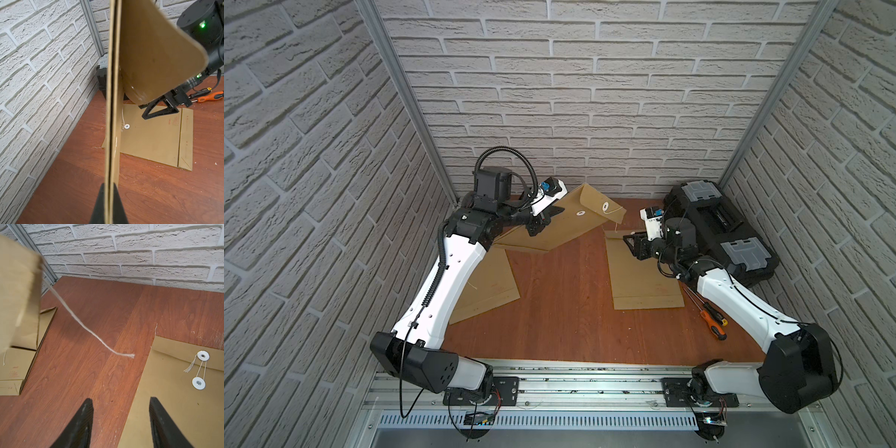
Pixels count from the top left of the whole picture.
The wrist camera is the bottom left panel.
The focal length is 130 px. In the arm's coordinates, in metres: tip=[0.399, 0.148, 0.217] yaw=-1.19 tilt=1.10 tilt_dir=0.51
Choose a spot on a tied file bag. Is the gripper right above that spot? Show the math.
Tied file bag: at (211, 408)
Spot straight below the gripper: (146, 421)
Error right in the picture ~ 0.122 m
Error up in the picture ~ 0.018 m
Picture right, in the arm's axes = (cos(yaw), sin(yaw)) = (cos(-1.19), sin(-1.19)) = (0.372, -0.928)
Picture up, in the arm's axes = (-sin(yaw), cos(yaw)) = (0.928, 0.372)
Move = error right * picture right + error up * picture up = 0.122 * (0.372, -0.928) + 0.018 * (0.928, 0.372) = (0.062, -0.107) m
New position = tip + move = (0.399, 0.148) + (0.062, -0.107) = (0.461, 0.041) m
Distance to move = sqrt(0.062**2 + (-0.107)**2) = 0.124 m
Lined up (within 0.02 m)? 0.124 >= 0.02, so no
